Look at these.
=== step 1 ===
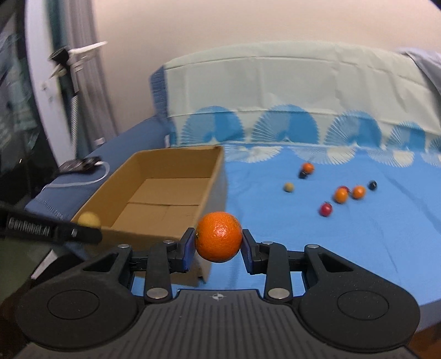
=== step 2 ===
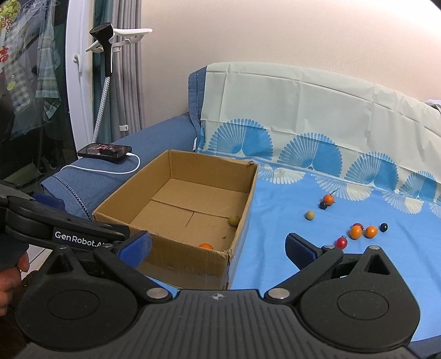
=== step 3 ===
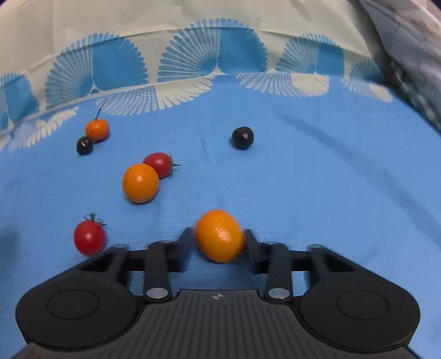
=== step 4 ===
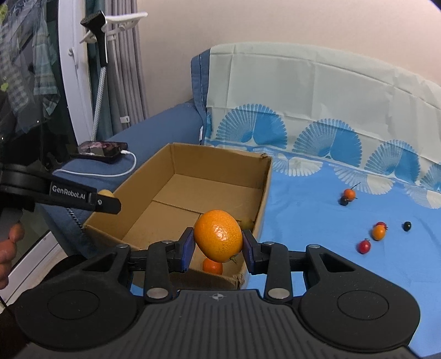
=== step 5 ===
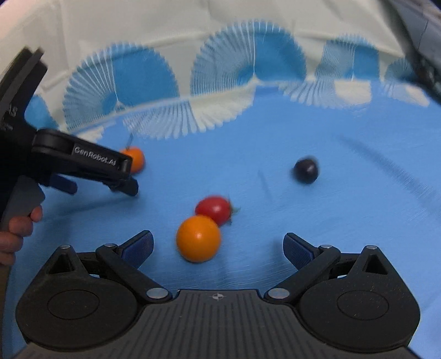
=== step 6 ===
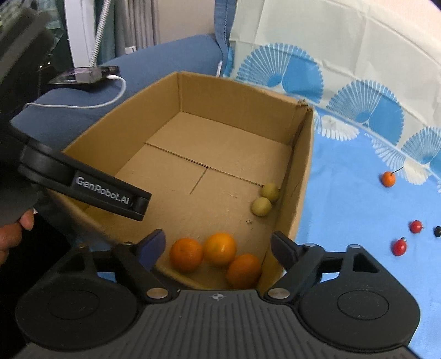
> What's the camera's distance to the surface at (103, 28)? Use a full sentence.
Seen from the camera, the surface at (103, 28) lies at a depth of 51.5 cm.
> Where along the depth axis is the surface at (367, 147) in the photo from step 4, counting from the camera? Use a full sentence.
The z-distance from the camera to the surface at (367, 147) in the photo from step 4 is 61.1 cm.
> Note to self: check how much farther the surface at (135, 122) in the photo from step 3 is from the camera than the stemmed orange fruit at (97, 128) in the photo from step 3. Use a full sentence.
Relative to the stemmed orange fruit at (97, 128) in the photo from step 3, the surface at (135, 122) in the photo from step 3 is further back by 4.6 cm.
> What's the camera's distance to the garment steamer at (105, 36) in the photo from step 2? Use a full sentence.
In camera coordinates, the garment steamer at (105, 36) in the photo from step 2 has a depth of 60.9 cm.
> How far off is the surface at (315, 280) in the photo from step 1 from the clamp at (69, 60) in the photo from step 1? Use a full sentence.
As the crow flies, the clamp at (69, 60) in the photo from step 1 to the surface at (315, 280) in the photo from step 1 is 106.4 cm.
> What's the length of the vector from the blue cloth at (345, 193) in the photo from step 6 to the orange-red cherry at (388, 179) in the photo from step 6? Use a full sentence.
The distance from the blue cloth at (345, 193) in the photo from step 6 to the orange-red cherry at (388, 179) in the photo from step 6 is 14.9 cm.
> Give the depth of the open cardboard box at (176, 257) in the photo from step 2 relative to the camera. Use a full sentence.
The depth of the open cardboard box at (176, 257) in the photo from step 2 is 32.9 cm.
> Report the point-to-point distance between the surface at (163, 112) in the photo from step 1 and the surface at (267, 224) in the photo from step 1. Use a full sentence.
Going straight from the surface at (163, 112) in the photo from step 1 to the surface at (267, 224) in the photo from step 1 covers 66.8 cm.
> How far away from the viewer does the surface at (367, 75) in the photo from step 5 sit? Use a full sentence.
In camera coordinates, the surface at (367, 75) in the photo from step 5 has a depth of 42.1 cm.
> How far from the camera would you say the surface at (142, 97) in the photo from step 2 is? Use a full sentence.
The surface at (142, 97) in the photo from step 2 sits 113.7 cm from the camera.
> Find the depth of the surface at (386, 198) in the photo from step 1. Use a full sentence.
In camera coordinates, the surface at (386, 198) in the photo from step 1 has a depth of 44.3 cm.
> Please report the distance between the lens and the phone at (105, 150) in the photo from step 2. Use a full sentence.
The depth of the phone at (105, 150) in the photo from step 2 is 50.6 cm.
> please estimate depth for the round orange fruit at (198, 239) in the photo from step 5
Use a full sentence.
Measured from the camera, the round orange fruit at (198, 239) in the photo from step 5 is 15.2 cm away.
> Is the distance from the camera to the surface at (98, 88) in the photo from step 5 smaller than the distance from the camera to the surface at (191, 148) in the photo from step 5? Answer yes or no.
no
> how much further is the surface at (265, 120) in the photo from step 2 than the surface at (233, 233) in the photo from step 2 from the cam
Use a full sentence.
The surface at (265, 120) in the photo from step 2 sits deeper in the scene than the surface at (233, 233) in the photo from step 2, by 31.4 cm.
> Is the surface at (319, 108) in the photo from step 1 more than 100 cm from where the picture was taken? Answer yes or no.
no
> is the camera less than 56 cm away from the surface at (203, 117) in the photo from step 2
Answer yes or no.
no
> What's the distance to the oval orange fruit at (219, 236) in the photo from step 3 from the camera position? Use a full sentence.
The distance from the camera to the oval orange fruit at (219, 236) in the photo from step 3 is 12.4 cm.
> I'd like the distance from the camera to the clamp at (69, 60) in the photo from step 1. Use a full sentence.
The range from the camera to the clamp at (69, 60) in the photo from step 1 is 60.9 cm.
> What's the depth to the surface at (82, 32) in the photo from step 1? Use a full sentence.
The camera sees the surface at (82, 32) in the photo from step 1 at a depth of 72.9 cm.
